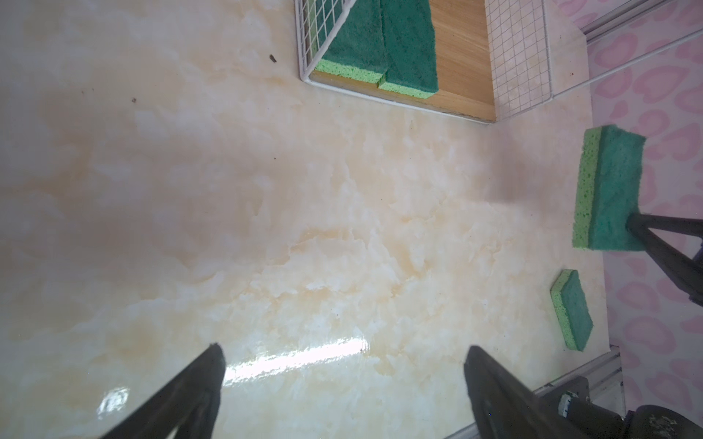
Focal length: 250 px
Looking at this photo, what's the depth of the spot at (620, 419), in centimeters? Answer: Its depth is about 35.7 centimeters.
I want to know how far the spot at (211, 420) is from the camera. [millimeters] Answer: Close to 85 millimeters.
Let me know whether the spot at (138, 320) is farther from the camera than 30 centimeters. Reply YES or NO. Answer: NO
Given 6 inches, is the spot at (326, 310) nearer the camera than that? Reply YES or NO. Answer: NO
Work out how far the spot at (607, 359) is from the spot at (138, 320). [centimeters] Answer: I get 82.0 centimeters.
